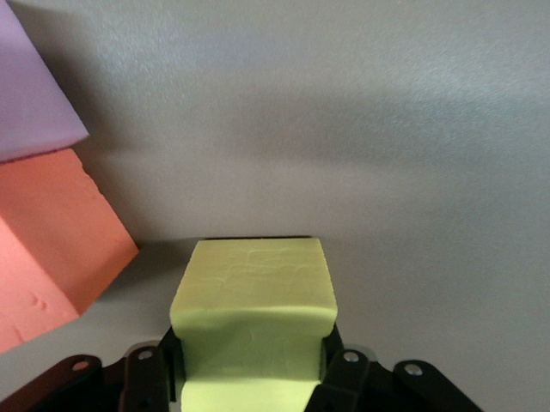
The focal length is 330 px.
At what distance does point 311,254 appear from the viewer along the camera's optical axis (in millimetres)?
160

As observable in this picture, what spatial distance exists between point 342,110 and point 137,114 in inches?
3.86

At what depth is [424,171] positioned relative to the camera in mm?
172

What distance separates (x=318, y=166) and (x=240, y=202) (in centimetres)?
4.5

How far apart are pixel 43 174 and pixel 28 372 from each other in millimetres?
147

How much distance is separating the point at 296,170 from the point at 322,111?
3.2 centimetres

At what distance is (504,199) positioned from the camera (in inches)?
7.02

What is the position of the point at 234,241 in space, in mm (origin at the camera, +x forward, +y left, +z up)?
(173, 23, -17)

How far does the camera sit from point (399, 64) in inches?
6.08

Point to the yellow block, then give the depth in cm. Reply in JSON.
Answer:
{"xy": [254, 300], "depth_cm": 12.6}

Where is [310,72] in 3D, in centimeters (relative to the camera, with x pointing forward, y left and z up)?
(15.4, -1.5, 6.4)

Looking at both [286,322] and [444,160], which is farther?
[444,160]

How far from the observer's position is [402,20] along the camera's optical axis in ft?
0.487

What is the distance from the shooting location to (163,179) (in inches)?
6.64

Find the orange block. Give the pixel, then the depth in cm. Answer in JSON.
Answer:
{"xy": [51, 241], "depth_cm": 12.6}

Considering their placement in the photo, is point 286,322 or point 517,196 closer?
point 286,322

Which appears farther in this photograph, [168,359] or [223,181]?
[223,181]

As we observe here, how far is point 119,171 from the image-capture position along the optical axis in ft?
0.547

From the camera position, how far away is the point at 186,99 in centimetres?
15.6
